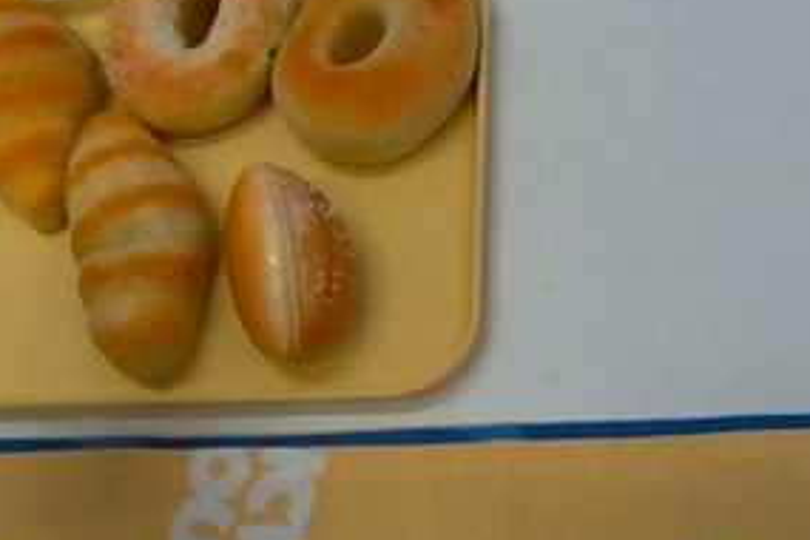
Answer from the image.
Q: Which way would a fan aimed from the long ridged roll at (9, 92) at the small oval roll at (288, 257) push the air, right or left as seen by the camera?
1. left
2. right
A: 2. right
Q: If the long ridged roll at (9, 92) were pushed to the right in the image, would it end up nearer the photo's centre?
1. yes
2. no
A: 1. yes
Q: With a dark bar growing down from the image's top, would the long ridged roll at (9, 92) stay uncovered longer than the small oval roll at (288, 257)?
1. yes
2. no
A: 2. no
